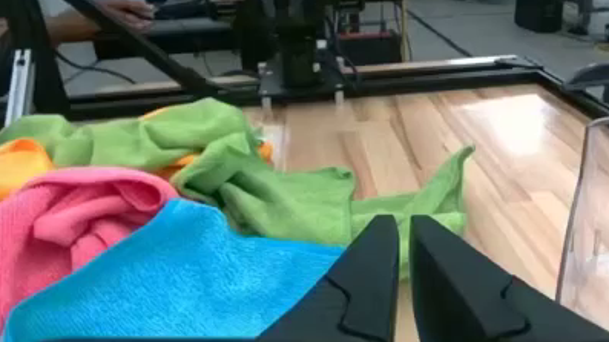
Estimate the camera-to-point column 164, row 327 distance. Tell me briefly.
The camera is 30.4 cm from point column 164, row 327.
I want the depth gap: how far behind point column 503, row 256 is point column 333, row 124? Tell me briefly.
The gap is 28.4 cm.
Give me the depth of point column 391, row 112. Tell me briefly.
The depth is 66.7 cm.
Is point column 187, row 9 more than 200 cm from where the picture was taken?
no
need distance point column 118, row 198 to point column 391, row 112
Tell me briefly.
About 40.8 cm.
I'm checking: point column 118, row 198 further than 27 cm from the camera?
yes
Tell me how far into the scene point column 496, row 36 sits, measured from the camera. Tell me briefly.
It's 437.0 cm away.
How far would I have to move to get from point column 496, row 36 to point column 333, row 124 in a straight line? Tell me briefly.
That's roughly 426.7 cm.
